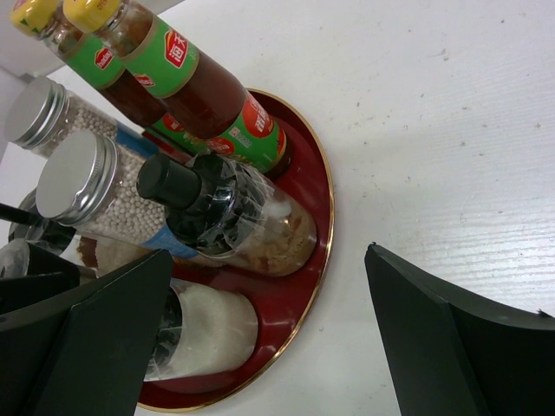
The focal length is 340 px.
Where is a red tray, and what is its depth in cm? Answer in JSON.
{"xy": [282, 301], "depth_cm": 26.9}
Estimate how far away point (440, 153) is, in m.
0.251
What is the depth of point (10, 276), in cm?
20.8
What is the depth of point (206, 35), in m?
0.446
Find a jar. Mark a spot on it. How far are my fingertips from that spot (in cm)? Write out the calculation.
Where the fingertips would meet: at (267, 255), depth: about 14.9 cm
Jar: at (206, 335), depth: about 22.1 cm
Ahead = object depth - fingertip depth = 22.1 - 14.9 = 7.2 cm
Right of the fingertips: about -4.2 cm
Down from the fingertips: about 6.2 cm
Distance = sqrt(ahead^2 + right^2 + down^2) = sqrt(7.2^2 + (-4.2)^2 + 6.2^2) = 10.4 cm
